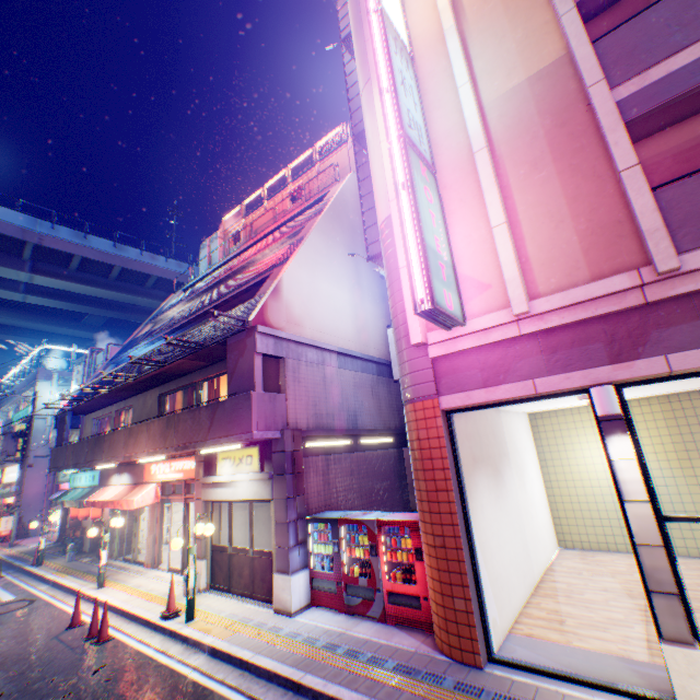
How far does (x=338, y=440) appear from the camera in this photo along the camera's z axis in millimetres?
11430

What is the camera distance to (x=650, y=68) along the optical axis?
18.3 ft

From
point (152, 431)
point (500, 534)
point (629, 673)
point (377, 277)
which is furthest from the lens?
point (377, 277)

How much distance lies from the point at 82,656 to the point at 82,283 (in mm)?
38737

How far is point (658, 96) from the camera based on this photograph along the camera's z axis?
17.8 feet

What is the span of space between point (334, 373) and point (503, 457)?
581cm

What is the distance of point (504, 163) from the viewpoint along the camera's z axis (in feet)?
22.8

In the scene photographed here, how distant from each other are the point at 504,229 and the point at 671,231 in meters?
2.31

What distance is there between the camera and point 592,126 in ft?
20.0

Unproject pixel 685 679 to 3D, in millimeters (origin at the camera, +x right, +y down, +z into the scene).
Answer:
(4205, 4137, 4391)

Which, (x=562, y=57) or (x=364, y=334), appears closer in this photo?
(x=562, y=57)

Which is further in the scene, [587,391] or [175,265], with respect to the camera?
[175,265]

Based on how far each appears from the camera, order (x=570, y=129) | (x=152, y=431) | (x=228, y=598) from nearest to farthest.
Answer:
(x=570, y=129) → (x=228, y=598) → (x=152, y=431)

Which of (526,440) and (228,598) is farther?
(526,440)

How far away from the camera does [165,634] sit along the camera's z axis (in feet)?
27.8

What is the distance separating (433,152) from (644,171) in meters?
4.05

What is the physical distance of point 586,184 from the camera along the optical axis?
19.6ft

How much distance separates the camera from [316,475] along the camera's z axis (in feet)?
33.8

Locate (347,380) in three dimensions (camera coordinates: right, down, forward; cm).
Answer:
(-10, 109, 1264)

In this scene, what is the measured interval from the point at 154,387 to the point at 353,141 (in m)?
13.1

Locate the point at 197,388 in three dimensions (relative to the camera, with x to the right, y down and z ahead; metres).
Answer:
(-6.02, 1.53, 13.80)

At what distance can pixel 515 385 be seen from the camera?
6.18 metres

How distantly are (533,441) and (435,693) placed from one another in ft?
29.8
